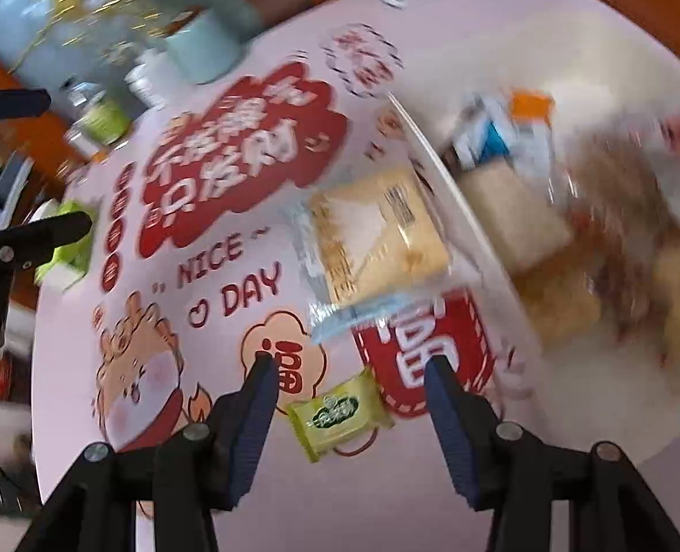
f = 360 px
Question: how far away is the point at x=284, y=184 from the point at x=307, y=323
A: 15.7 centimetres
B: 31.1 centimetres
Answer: A

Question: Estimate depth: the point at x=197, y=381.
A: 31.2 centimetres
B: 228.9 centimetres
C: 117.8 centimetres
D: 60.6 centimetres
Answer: A

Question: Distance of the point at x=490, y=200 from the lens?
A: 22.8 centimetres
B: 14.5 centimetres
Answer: A

